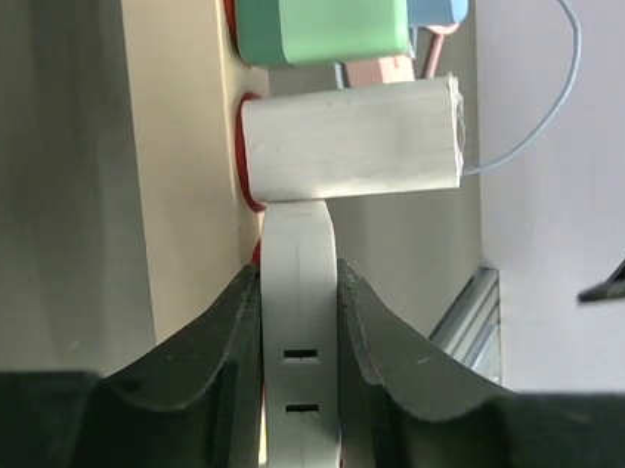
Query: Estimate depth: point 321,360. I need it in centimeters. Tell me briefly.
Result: Looks like 12.6 cm.
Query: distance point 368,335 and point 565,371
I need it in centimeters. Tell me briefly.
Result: Looks like 73.8 cm.
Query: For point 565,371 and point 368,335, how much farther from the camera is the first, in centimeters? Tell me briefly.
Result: Something like 65.1 cm.
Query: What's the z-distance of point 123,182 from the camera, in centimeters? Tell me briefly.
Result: Looks like 22.2 cm.
